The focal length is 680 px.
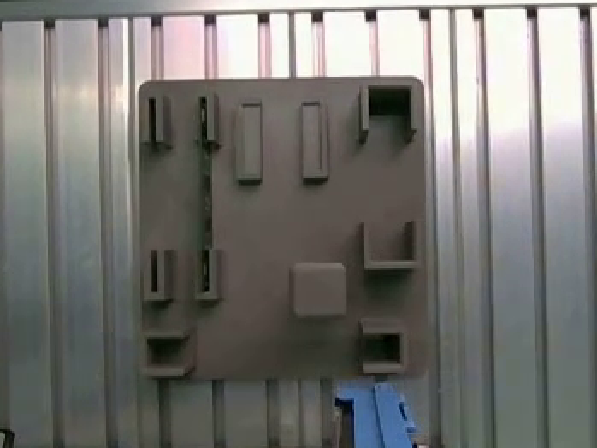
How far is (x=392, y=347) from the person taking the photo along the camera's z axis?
1.498 feet

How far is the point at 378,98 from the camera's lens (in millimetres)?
470

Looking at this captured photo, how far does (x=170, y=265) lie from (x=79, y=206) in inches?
3.38

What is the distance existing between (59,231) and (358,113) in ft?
0.773

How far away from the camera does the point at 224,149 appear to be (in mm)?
492

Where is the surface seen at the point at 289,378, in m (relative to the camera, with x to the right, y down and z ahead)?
(-0.006, 0.112, 0.486)

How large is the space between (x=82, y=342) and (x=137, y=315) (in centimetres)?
4.5

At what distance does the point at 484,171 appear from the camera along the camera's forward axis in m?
0.497

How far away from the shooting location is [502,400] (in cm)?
48.5

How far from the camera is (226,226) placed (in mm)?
490

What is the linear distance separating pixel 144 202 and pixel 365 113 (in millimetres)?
171

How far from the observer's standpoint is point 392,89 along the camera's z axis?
0.457m

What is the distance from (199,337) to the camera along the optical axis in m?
0.489

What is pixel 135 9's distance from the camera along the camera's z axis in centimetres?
51.3

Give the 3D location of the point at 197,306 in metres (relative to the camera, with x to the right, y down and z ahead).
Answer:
(-0.072, 0.060, 0.489)

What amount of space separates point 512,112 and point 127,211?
0.293 metres

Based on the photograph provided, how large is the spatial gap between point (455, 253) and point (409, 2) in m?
0.189

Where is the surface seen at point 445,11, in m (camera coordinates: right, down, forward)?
(0.109, -0.157, 0.501)
